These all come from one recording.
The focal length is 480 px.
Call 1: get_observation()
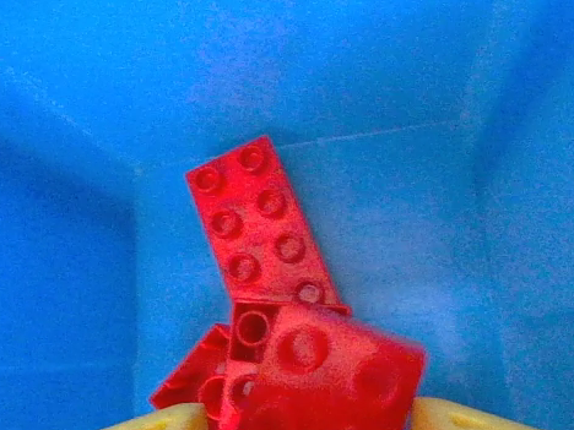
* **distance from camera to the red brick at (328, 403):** 87 mm
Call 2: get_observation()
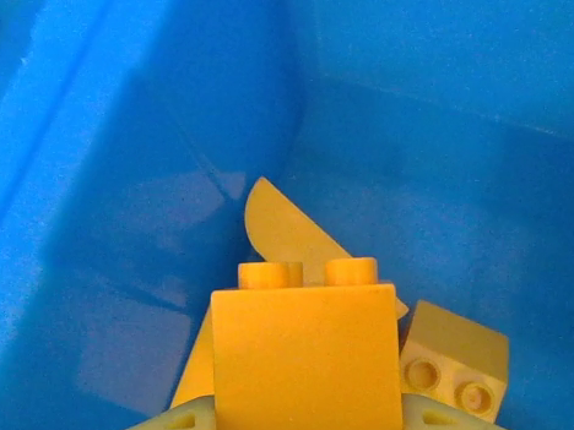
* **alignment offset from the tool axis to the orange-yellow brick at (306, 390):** Left 1 mm / up 17 mm
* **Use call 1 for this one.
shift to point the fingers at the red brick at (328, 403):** Right 3 mm / up 8 mm
